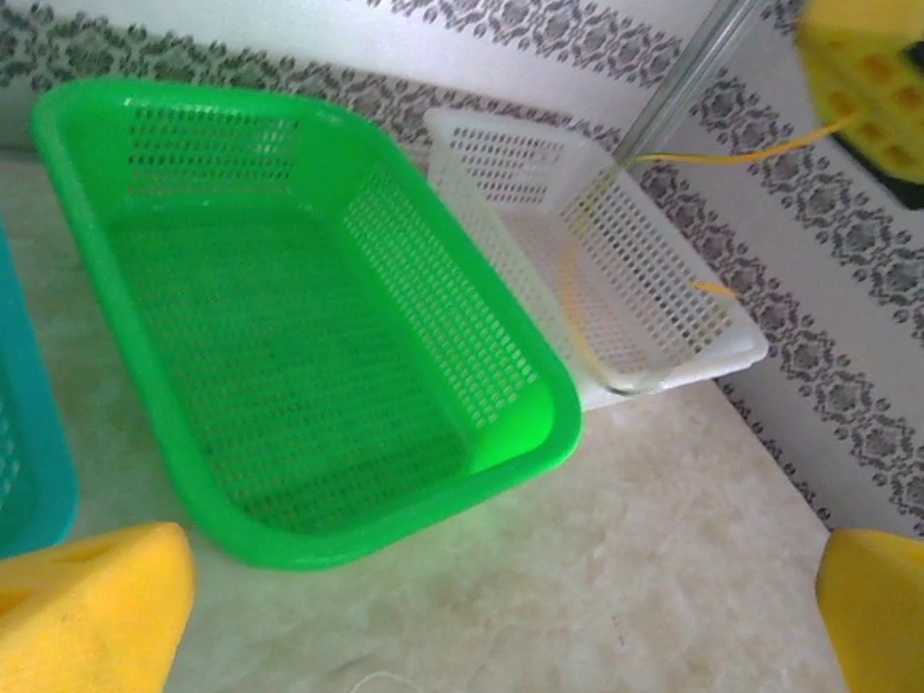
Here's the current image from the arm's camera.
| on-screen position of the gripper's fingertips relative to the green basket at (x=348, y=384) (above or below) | Below. |
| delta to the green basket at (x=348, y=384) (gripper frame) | 11.7 cm to the left, 17.1 cm down and 33.5 cm forward. |
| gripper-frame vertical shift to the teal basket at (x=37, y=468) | 8.3 cm down. |
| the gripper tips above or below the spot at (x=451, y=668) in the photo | Above. |
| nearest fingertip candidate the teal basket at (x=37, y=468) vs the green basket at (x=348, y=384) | The teal basket. |
